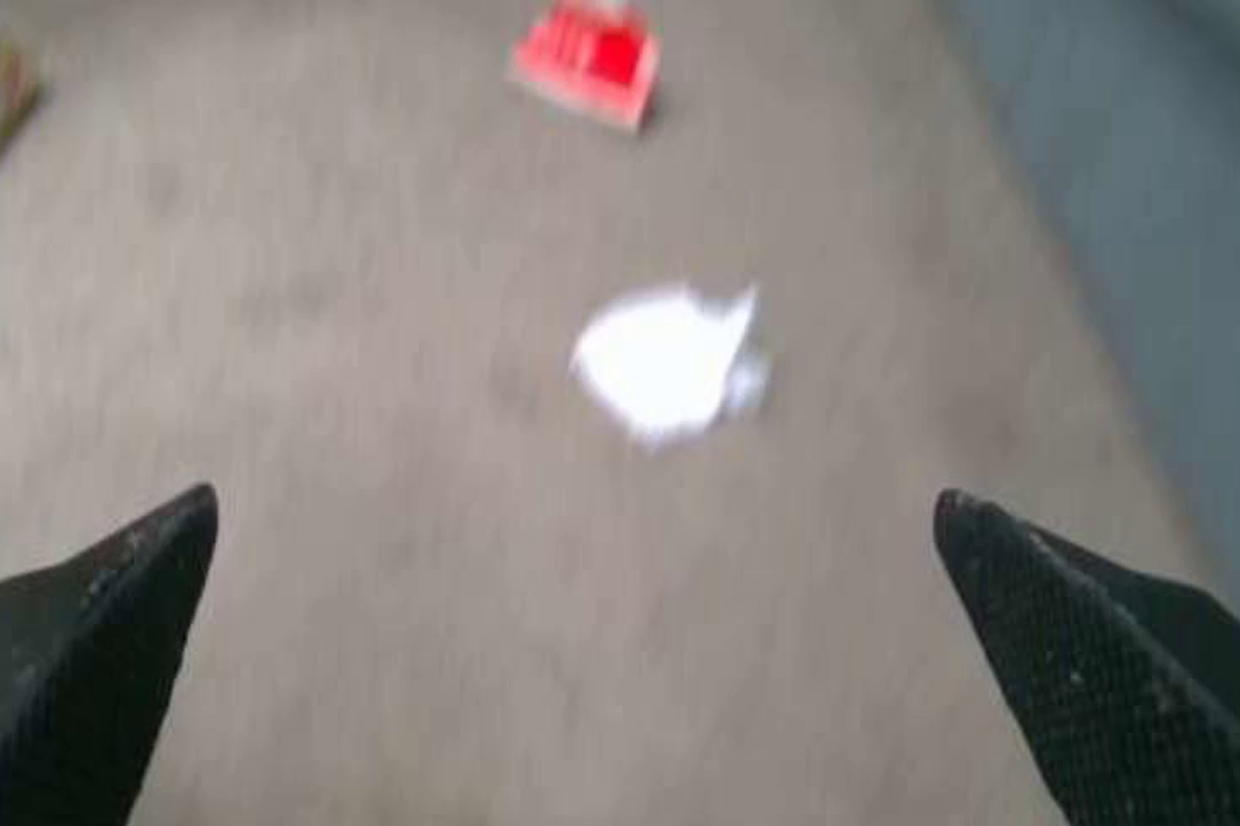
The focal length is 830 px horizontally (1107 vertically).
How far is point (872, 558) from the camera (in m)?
0.451
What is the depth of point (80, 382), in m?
0.551
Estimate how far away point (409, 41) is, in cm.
91.2
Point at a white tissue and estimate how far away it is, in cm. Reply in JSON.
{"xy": [672, 362], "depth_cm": 55.3}
